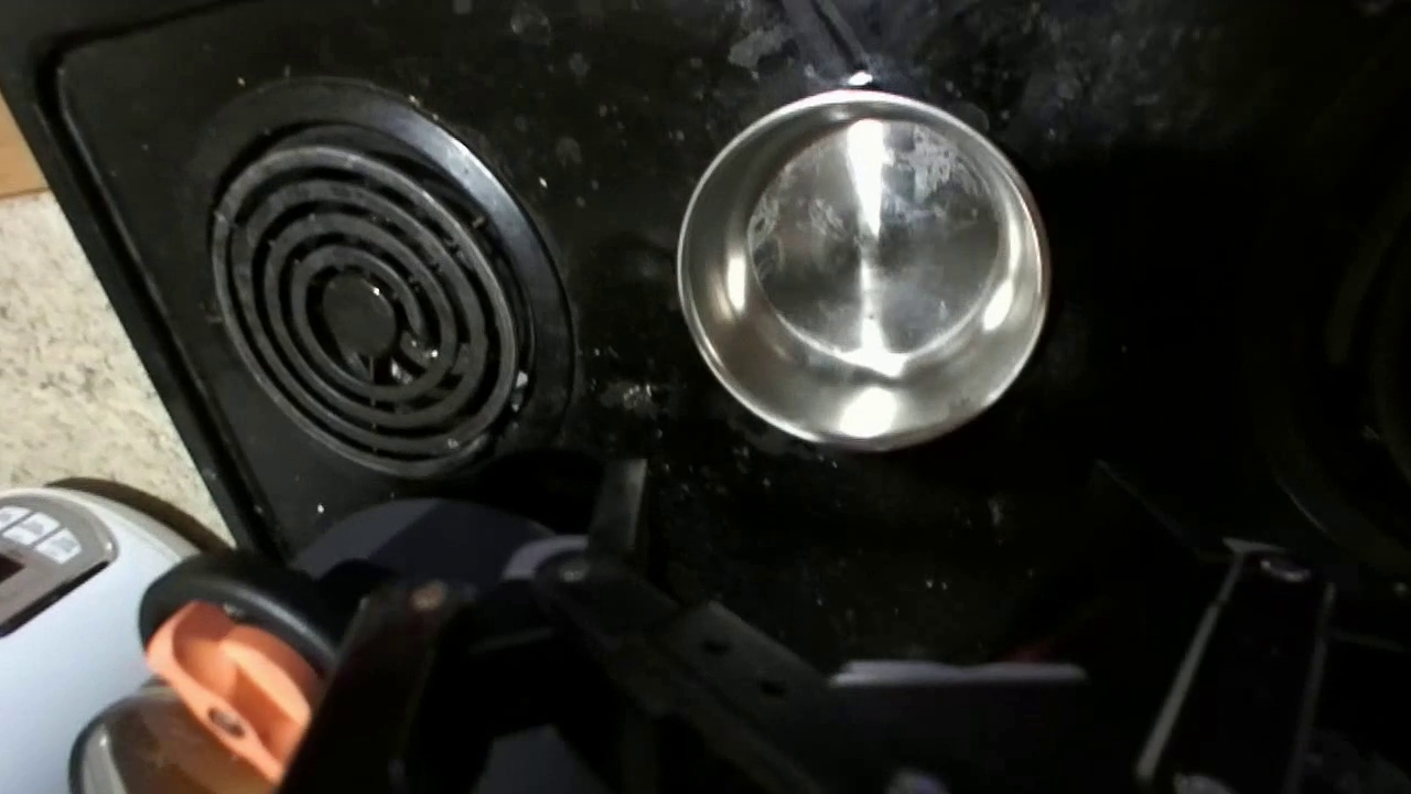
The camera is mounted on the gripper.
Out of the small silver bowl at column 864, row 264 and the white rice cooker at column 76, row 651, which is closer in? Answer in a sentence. Comparing the small silver bowl at column 864, row 264 with the white rice cooker at column 76, row 651, the nearer to the camera is the small silver bowl.
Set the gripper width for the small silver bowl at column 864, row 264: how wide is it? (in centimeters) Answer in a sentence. To fit around the small silver bowl at column 864, row 264, the fingers should spread 11.1 centimeters.
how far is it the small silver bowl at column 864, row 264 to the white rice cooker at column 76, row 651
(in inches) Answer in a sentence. Measured in 3D, the distance from the small silver bowl at column 864, row 264 to the white rice cooker at column 76, row 651 is 18.5 inches.
